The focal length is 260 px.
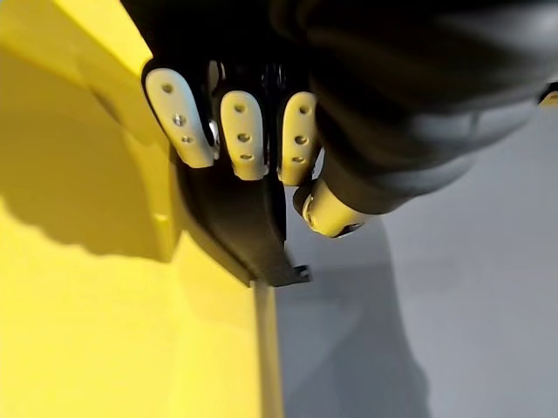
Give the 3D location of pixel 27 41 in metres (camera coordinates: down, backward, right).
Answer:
(-0.142, -0.207, -0.210)

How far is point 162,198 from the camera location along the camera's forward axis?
242 millimetres

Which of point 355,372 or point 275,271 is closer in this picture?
point 275,271

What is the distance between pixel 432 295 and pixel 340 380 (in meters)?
0.313

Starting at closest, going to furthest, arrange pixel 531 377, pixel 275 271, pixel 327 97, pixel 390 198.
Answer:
pixel 327 97 < pixel 390 198 < pixel 275 271 < pixel 531 377

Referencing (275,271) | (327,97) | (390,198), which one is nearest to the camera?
(327,97)

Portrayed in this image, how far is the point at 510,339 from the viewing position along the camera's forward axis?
60.9 cm

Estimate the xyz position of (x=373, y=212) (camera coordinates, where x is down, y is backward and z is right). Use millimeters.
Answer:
(-1, -102, 34)

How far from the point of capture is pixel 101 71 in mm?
245

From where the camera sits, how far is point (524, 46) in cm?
4.1

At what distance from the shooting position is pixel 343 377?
1.917 ft

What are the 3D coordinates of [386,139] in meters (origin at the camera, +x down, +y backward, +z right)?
(-0.019, -0.064, 0.024)

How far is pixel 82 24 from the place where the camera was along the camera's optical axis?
0.228 meters

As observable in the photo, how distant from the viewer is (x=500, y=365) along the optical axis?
58.5 cm

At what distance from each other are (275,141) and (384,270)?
690 mm

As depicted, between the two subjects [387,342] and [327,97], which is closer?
[327,97]

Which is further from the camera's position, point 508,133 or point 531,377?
point 531,377

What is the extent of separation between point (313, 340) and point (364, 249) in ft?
0.911

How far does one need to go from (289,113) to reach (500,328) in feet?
2.620

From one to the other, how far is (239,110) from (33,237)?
0.635 feet

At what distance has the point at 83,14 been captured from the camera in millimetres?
226

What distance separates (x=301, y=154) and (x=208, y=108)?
0.034m

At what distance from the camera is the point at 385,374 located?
586 millimetres
